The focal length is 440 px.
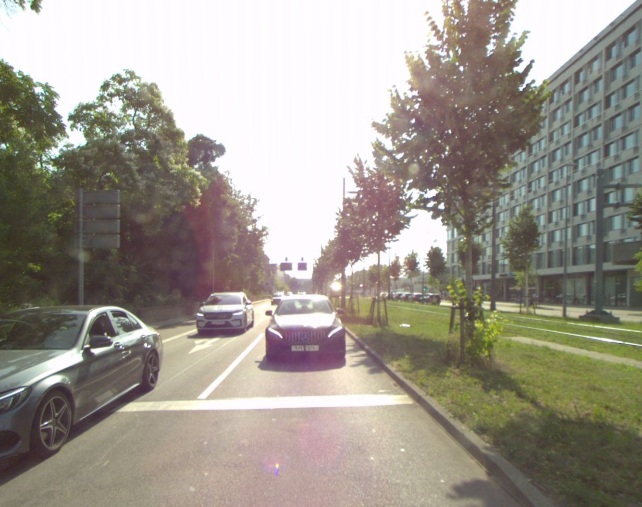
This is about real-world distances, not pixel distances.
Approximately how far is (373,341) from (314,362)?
3551 mm

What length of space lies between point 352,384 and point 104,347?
13.7 ft

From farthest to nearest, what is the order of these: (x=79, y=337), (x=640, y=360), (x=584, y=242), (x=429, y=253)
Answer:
(x=584, y=242), (x=429, y=253), (x=640, y=360), (x=79, y=337)

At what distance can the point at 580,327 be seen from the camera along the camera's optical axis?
1961cm

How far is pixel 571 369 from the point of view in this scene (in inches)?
341

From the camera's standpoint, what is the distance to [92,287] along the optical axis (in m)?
19.7

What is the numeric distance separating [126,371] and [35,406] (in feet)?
6.25

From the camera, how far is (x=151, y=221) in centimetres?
2442

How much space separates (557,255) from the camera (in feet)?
205

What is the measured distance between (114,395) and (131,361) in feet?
2.18

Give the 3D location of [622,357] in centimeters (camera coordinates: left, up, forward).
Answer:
(-733, -258, 1093)

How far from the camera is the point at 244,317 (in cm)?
1643

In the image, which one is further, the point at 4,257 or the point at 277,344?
the point at 4,257

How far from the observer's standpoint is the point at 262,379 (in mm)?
8154

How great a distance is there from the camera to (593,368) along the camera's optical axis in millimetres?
8863

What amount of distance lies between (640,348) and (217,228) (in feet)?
82.0

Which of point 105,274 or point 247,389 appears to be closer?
point 247,389

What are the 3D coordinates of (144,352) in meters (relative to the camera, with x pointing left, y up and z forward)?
(2.82, -1.58, 6.67)

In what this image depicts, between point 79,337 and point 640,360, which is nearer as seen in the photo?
point 79,337

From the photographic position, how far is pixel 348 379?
8235 mm

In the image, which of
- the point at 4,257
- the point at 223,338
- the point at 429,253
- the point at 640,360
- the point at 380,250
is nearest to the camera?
the point at 640,360

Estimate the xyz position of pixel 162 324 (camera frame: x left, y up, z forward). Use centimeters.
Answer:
(800, -357, 2114)

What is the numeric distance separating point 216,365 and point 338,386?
3475 millimetres
